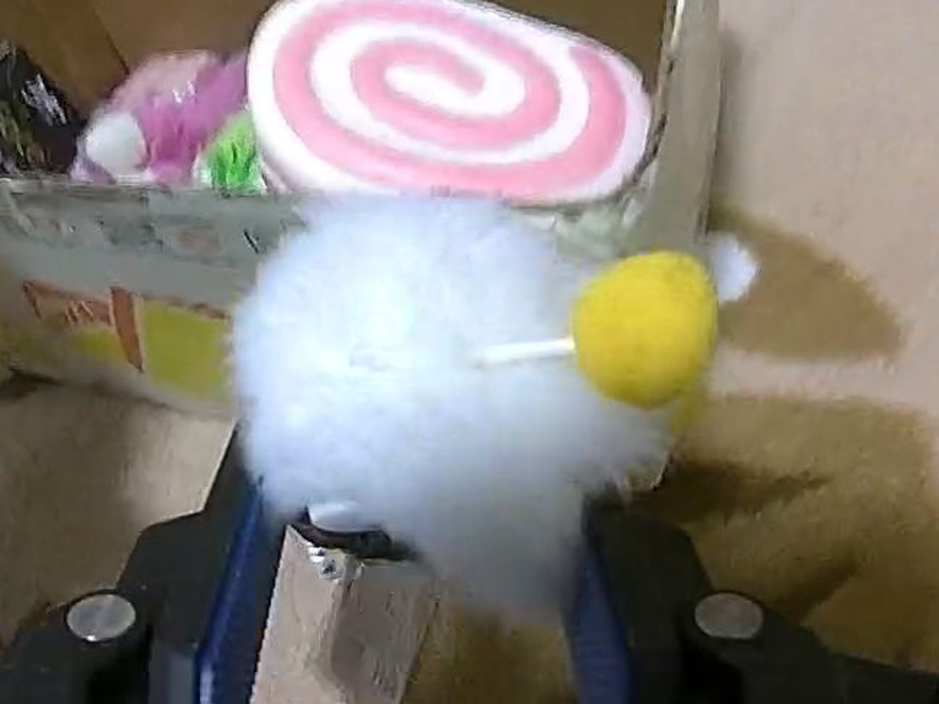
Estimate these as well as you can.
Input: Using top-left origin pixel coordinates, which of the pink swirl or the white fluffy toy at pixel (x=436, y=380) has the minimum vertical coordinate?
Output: the pink swirl
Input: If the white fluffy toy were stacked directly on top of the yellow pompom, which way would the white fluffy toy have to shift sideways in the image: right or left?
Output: right
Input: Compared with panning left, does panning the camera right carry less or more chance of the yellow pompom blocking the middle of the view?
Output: more
